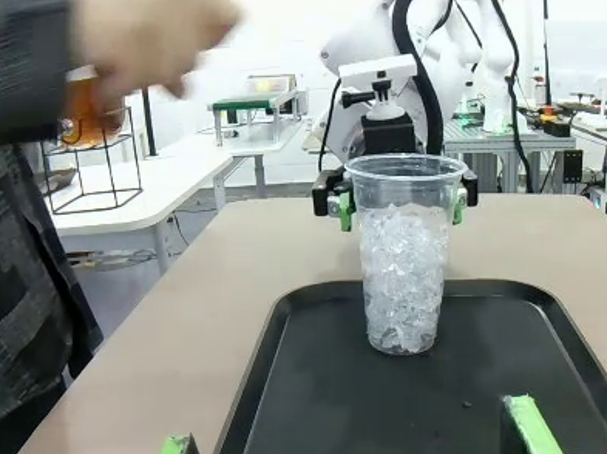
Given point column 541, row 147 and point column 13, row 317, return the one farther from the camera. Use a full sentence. Comparing point column 541, row 147 with point column 13, row 317, the object at greater depth is point column 541, row 147.
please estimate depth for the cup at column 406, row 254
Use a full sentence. Along the camera's viewing axis, the cup at column 406, row 254 is 39.7 centimetres out.
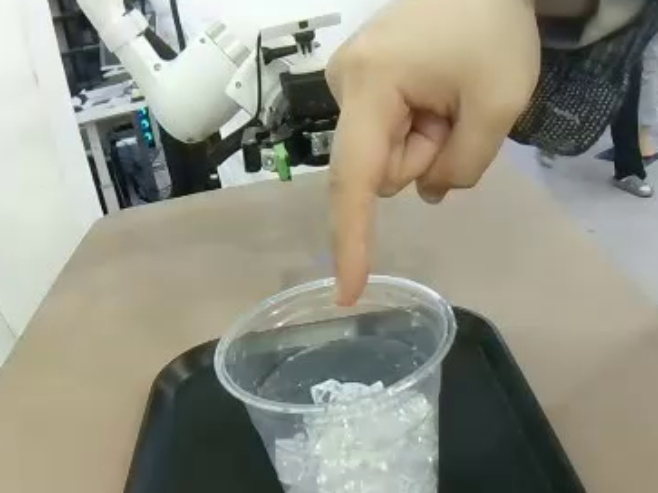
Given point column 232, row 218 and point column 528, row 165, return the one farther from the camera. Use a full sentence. Comparing point column 232, row 218 with point column 528, row 165, the object at greater depth is point column 528, row 165.
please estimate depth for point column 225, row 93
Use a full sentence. Along the camera's viewing axis, point column 225, row 93 is 67.2 centimetres out.
